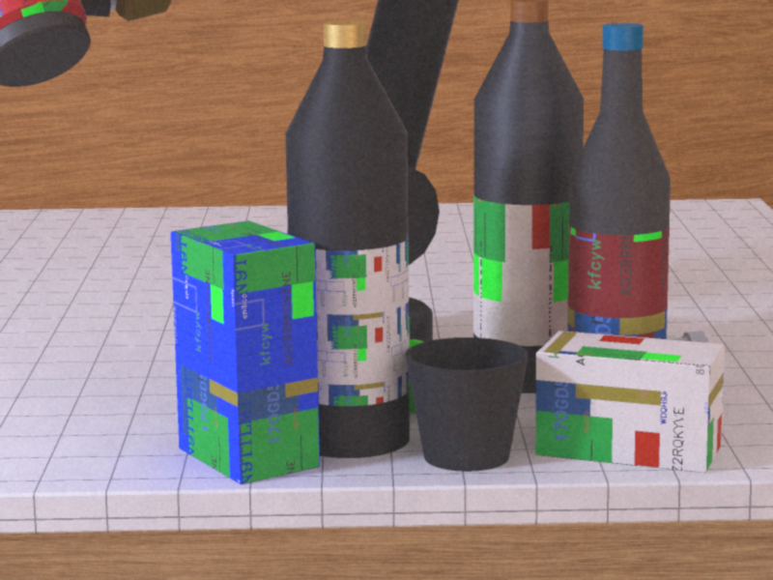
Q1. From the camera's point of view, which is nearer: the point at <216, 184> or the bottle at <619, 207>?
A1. The bottle at <619, 207>

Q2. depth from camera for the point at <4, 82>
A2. 1.38 m

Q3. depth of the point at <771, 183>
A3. 4.88 m

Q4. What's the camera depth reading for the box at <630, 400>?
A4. 1.33 m

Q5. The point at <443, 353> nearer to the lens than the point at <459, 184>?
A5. Yes

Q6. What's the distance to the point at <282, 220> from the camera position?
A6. 2.18 m

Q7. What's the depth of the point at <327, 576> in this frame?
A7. 3.51 m

